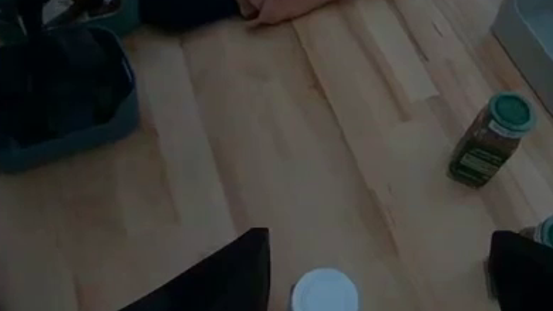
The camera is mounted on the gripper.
What's the z-distance of the white jar located at (x=323, y=307) from the camera? Tell me briefly.
Looks like 11.7 inches.
What's the z-distance of the spot at pixel (x=147, y=239) from the camera? Tell me briefly.
Looks like 17.0 inches.
What's the z-distance of the spot at pixel (x=365, y=130) from the camera? Tell me briefly.
Looks like 19.8 inches.
What's the z-distance of the spot at pixel (x=111, y=204) from the camera? Tell me briefly.
Looks like 17.7 inches.
What's the z-distance of the spot at pixel (x=195, y=226) from the camera? Tell me briefly.
Looks like 17.3 inches.
What's the z-distance of the spot at pixel (x=142, y=47) from the camera? Tell me briefly.
Looks like 21.7 inches.
